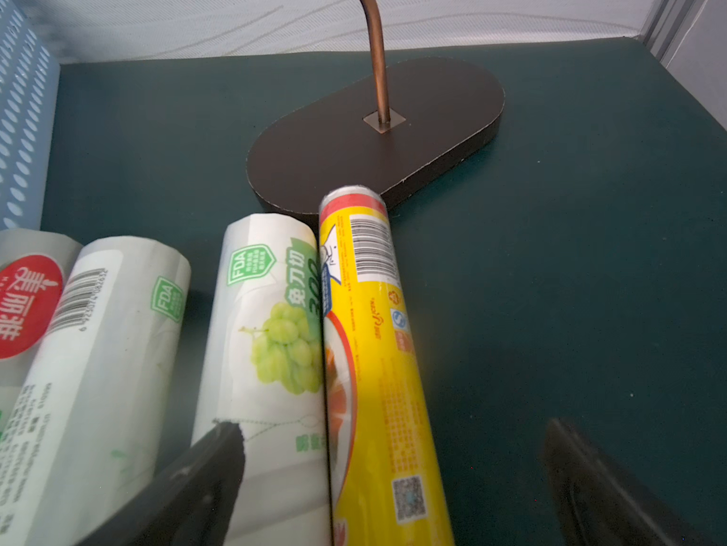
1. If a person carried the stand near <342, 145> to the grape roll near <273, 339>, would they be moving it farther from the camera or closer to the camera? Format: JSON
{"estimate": "closer"}
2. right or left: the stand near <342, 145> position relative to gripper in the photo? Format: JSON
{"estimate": "left"}
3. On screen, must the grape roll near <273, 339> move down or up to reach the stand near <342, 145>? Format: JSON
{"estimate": "up"}
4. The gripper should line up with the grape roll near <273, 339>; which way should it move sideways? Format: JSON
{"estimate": "left"}
